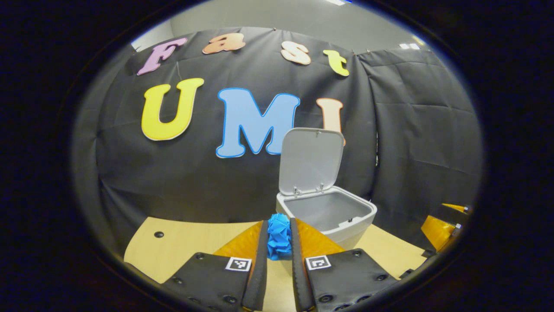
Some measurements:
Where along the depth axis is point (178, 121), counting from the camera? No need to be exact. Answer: 52 centimetres.
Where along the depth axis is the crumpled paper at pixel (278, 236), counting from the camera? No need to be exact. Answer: 10 centimetres.
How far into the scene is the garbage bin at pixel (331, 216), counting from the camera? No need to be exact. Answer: 47 centimetres.
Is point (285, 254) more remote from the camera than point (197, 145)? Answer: No.
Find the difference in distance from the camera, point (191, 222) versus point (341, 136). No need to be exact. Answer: 15 centimetres.
